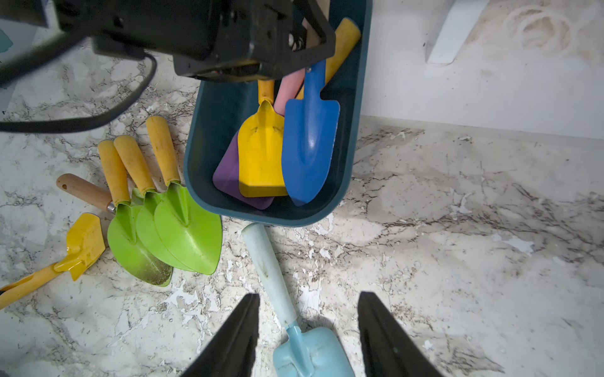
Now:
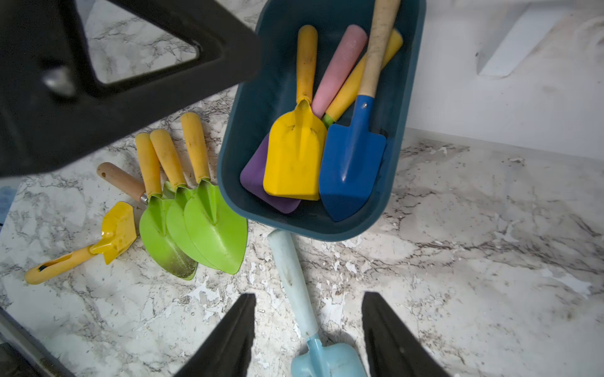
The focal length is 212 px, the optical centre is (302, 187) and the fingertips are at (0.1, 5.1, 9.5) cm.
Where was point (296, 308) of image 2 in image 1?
[274, 299]
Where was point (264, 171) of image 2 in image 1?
[237, 173]
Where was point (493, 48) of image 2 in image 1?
[435, 38]
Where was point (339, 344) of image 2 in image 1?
[317, 328]
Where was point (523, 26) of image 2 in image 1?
[455, 16]
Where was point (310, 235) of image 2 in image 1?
[280, 224]
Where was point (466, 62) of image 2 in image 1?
[416, 52]
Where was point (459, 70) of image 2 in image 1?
[409, 59]
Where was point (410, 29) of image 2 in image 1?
[360, 22]
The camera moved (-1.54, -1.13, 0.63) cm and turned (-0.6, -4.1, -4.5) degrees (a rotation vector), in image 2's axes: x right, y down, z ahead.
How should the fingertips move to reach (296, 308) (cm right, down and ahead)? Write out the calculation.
In image 1: (274, 299)
Lens distortion: small, but non-square pixels can throw off triangulation
Depth ~ 21.1 cm
Right of the camera ~ -0.6 cm
Down from the camera ~ 11.3 cm
From the fingertips = (right, down, depth) - fingertips = (-0.6, 11.3, 21.1) - (0.1, 5.1, 9.5) = (-0.7, 6.2, 11.6) cm
If I closed now, would that point be between the fingertips? no
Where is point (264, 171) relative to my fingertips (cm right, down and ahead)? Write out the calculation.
In image 1: (237, 173)
Lens distortion: small
Without the rotation = (237, 173) rotated by (0.6, 4.1, 4.5) degrees = (255, 167)
Disparity in x = 255 - 264 = -9 px, too small to triangulate
Depth ~ 23.5 cm
Right of the camera = (x - centre x) * depth / focal length = (264 - 302) * 23.5 / 212 = -4.2 cm
Down from the camera = (y - centre y) * depth / focal length = (171 - 187) * 23.5 / 212 = -1.8 cm
From the fingertips = (right, down, depth) - fingertips = (-4.2, -1.8, 23.5) - (0.1, 5.1, 9.5) = (-4.3, -6.9, 14.0) cm
If I closed now, would that point be between the fingertips? no
